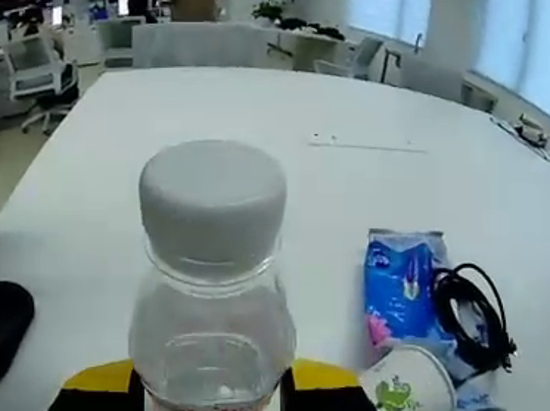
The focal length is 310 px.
### How far from the camera would you say the bottle at (211, 302) is?
70 millimetres

### I want the one farther from the camera, the spot at pixel (196, 376) or the spot at pixel (359, 21).
The spot at pixel (359, 21)

### camera to the spot at pixel (297, 232) distance pls
325 millimetres

### Can you tell how far the spot at pixel (86, 283) is from the camera?
223 millimetres

### What's the distance from my viewpoint to the spot at pixel (84, 67)?
3705 millimetres

### ok so the spot at pixel (173, 64) and the spot at pixel (404, 25), which one is further away from the camera in this shot
The spot at pixel (404, 25)

